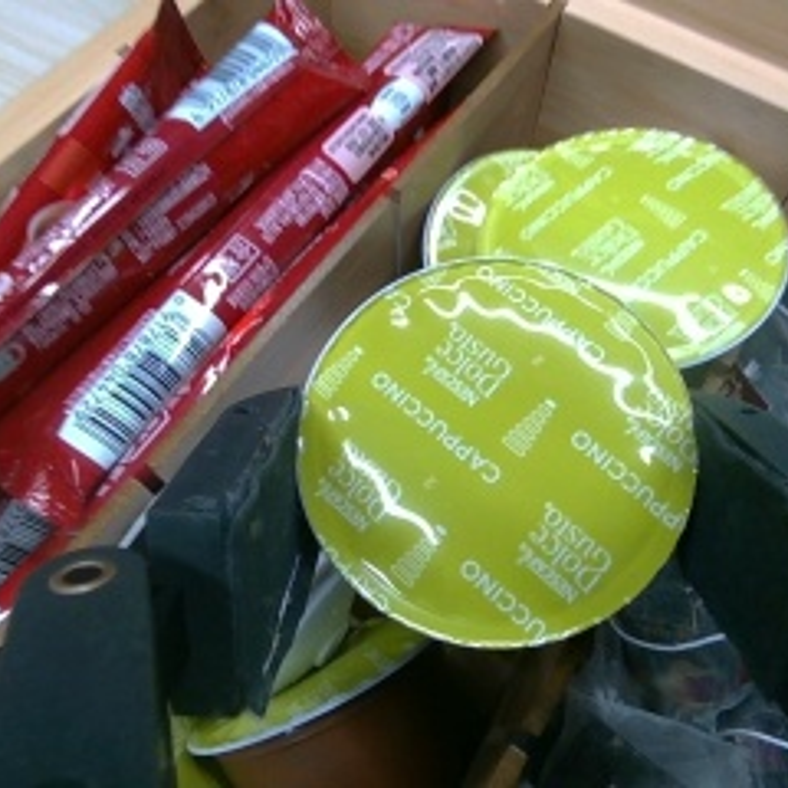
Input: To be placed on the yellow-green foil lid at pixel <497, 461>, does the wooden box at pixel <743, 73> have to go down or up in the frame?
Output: down
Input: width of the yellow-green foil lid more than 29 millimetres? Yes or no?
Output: yes
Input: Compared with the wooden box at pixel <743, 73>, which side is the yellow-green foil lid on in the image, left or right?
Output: left
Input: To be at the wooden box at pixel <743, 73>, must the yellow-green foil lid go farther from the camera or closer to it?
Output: farther
